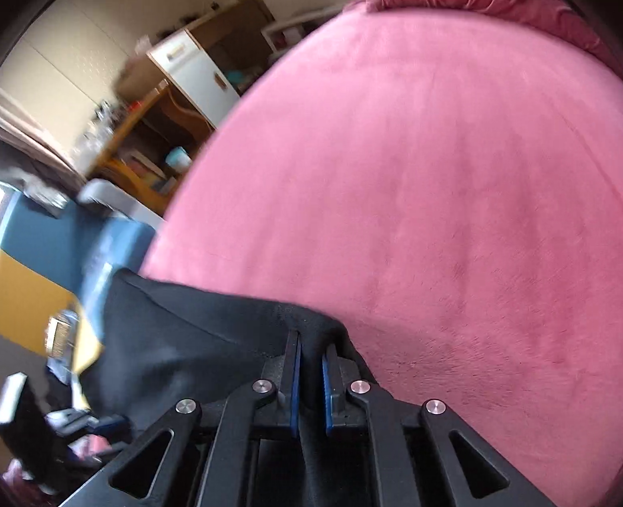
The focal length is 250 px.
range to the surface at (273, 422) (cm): 5.9
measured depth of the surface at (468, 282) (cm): 10.7
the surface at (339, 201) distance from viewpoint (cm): 16.1
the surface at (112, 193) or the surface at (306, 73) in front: surface at (306, 73)
